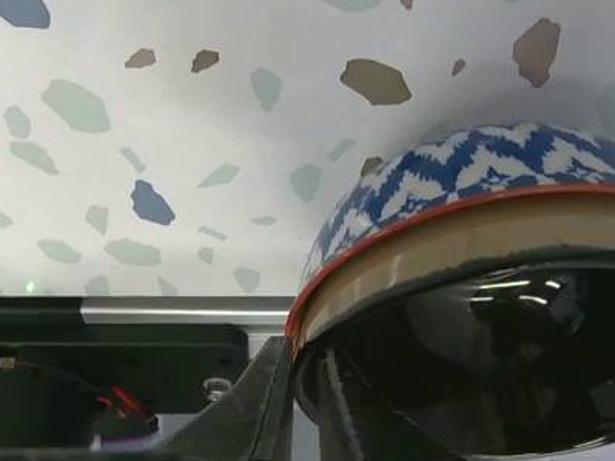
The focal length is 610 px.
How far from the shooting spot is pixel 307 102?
6.88 inches

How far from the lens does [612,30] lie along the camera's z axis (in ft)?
0.523

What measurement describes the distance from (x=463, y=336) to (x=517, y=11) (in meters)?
0.096

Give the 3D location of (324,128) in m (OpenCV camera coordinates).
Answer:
(0.005, -0.030, 0.182)

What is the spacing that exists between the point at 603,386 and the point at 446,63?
0.342 feet

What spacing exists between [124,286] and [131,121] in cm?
8.4

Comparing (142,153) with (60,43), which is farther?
(142,153)

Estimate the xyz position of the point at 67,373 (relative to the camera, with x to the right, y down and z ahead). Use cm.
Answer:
(-10.4, 6.2, 25.7)

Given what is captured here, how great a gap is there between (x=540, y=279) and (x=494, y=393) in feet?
0.129

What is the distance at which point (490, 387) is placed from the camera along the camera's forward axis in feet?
0.626

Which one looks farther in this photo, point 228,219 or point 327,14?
point 228,219

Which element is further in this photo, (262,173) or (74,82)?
(262,173)

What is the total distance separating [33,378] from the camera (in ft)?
0.814

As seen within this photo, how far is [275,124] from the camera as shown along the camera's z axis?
180 mm

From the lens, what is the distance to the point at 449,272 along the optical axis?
0.380 ft

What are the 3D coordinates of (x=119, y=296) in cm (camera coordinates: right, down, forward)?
(-7.7, 2.7, 24.7)

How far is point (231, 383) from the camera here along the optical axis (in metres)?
0.106

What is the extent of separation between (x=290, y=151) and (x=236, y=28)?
44 mm

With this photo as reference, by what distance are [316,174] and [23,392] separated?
0.152m

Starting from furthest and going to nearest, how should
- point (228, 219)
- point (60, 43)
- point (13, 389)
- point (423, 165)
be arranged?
point (13, 389) → point (228, 219) → point (60, 43) → point (423, 165)

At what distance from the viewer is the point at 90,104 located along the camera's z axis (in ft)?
0.566

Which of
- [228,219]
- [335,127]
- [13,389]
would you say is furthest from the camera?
[13,389]

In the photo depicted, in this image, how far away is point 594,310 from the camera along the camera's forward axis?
17.6 cm
